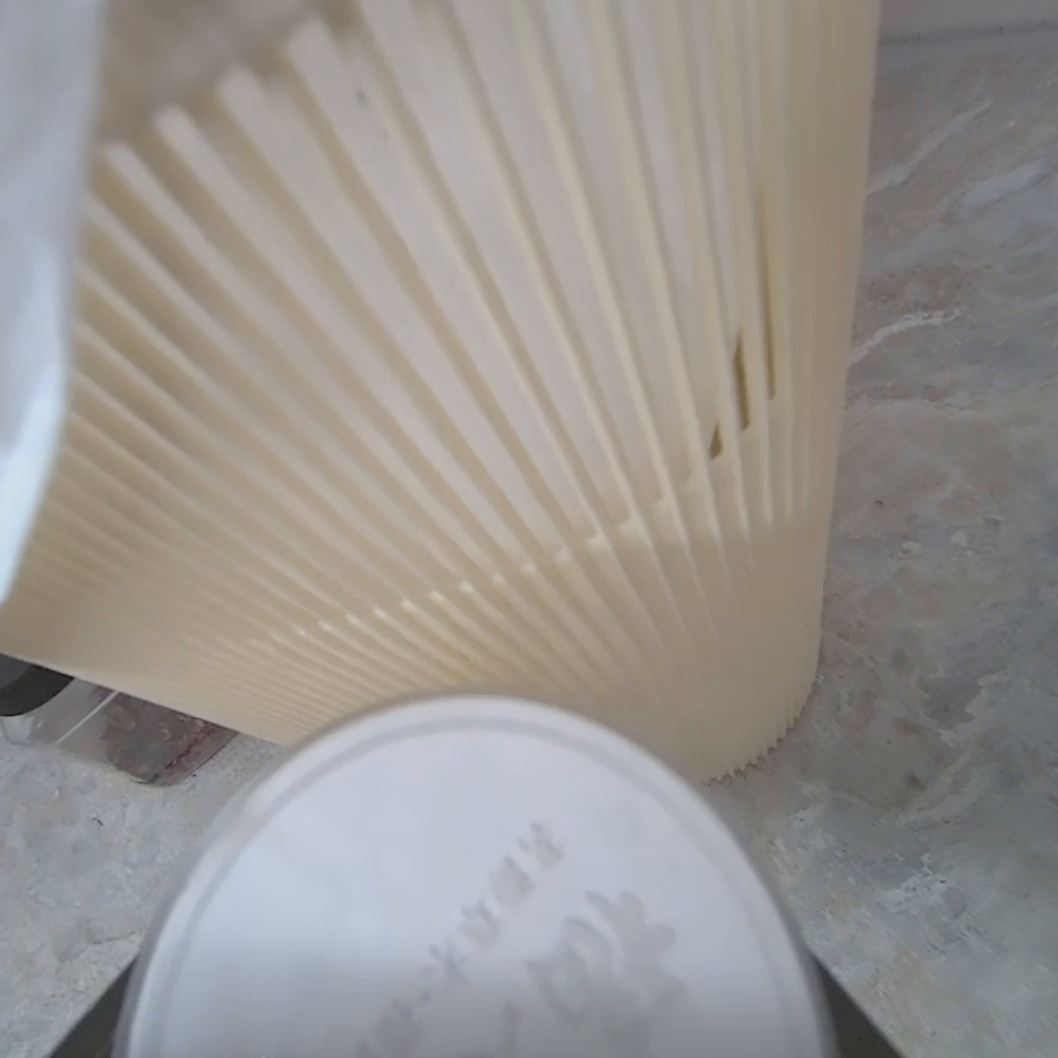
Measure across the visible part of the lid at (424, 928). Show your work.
Physical span ~ 5.8 cm
Opposite edges: (158, 928), (790, 928)
Apparent span = 790 - 158 = 632 px
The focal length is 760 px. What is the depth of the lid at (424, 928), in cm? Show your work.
Distance = focal length * physical span / apparent span = 760 * 5.8 / 632 = 7.0 cm
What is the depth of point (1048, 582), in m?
0.272
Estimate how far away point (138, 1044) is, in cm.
6.9
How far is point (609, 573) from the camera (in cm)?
13.1
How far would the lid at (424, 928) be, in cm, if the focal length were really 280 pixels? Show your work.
Distance = focal length * physical span / apparent span = 280 * 5.8 / 632 = 2.6 cm
